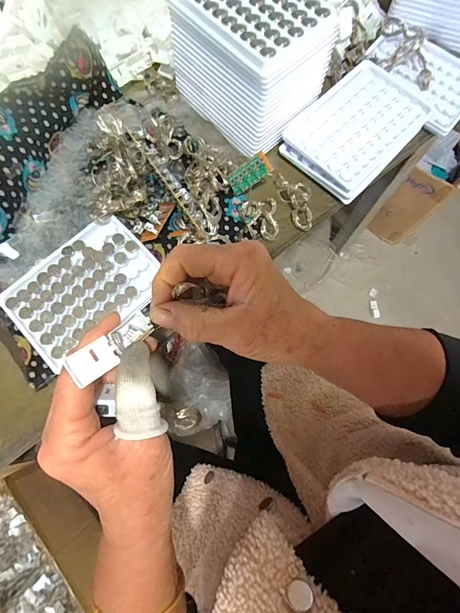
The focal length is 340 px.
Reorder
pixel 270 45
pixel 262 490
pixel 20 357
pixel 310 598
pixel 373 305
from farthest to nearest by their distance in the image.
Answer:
pixel 373 305 → pixel 262 490 → pixel 20 357 → pixel 270 45 → pixel 310 598

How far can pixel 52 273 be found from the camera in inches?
12.24

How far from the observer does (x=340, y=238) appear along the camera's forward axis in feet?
3.249

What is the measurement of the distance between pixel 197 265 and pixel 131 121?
10.01 inches

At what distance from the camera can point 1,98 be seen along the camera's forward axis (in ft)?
1.021

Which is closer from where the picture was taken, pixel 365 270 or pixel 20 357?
pixel 20 357

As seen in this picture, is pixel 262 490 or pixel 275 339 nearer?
pixel 275 339

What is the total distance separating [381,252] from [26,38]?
1005mm

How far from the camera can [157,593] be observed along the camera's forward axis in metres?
0.215

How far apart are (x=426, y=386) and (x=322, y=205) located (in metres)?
0.197

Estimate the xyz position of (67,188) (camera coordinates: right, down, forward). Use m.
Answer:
(-0.168, -0.122, 0.350)

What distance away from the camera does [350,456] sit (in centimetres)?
35.3

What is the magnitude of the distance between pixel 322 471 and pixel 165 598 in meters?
0.188

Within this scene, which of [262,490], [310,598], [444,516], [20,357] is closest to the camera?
[444,516]

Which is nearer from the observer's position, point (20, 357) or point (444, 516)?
point (444, 516)

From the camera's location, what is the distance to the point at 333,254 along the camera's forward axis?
107.8 centimetres

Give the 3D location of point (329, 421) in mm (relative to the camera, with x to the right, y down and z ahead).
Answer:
(121, 138, 411)

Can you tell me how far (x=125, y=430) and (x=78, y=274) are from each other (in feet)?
0.562

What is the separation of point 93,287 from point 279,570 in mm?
261

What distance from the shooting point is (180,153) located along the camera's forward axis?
14.24 inches

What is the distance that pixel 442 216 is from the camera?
1103mm

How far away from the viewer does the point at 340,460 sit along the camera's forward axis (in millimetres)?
353

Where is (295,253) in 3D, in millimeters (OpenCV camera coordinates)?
(208, -168, 1083)
